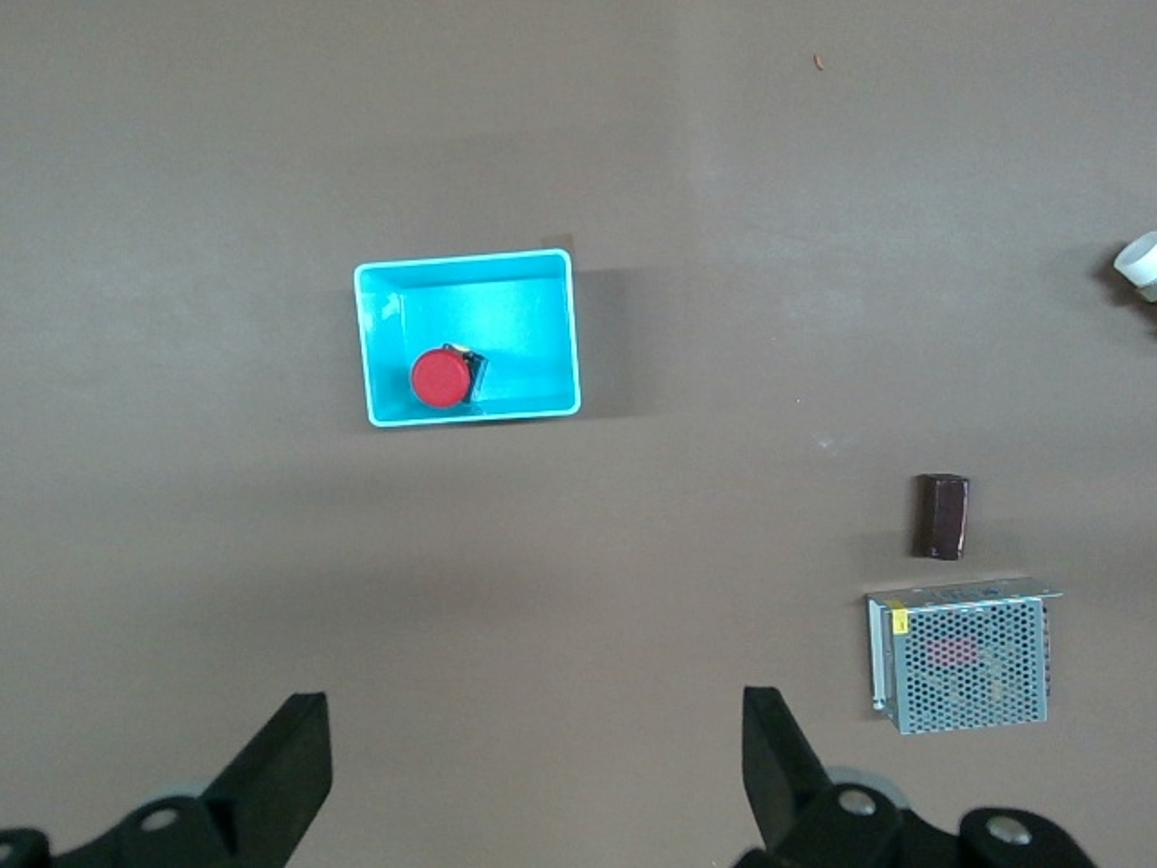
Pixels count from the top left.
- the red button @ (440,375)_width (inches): 1.6
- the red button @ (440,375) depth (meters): 0.467
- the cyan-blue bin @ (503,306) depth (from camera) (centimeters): 53.6
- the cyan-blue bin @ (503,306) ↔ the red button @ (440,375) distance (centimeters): 9.7
